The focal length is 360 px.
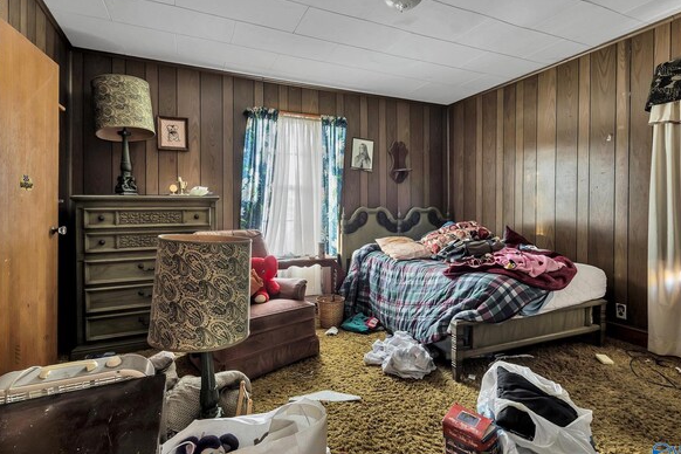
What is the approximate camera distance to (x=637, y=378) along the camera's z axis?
2.27 meters

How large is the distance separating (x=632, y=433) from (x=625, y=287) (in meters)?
1.56

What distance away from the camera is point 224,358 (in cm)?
222

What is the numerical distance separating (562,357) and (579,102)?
2241 mm

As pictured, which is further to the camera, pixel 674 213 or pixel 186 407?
pixel 674 213

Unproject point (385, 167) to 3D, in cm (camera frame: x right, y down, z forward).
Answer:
(57, -74, 443)

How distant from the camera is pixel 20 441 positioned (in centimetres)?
67

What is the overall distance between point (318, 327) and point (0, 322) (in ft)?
7.53

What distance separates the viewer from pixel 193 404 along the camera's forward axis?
1341 mm

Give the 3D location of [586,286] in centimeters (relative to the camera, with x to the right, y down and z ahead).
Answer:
(187, 45, 267)

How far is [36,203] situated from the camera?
2.08m

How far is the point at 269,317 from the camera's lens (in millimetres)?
2417

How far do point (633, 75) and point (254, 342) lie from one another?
139 inches

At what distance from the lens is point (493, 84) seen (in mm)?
3940

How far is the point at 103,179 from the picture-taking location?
3215mm

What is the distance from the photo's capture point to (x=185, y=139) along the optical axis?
3458 millimetres

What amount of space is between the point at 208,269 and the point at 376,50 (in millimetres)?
2744

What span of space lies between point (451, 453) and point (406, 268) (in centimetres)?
177

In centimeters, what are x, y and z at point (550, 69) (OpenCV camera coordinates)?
(206, -155, 341)

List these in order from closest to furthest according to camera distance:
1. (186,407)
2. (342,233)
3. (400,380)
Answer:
(186,407) → (400,380) → (342,233)

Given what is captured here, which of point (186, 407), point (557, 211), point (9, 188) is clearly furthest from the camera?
point (557, 211)

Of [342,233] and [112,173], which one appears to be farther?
[342,233]

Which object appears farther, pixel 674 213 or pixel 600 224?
pixel 600 224
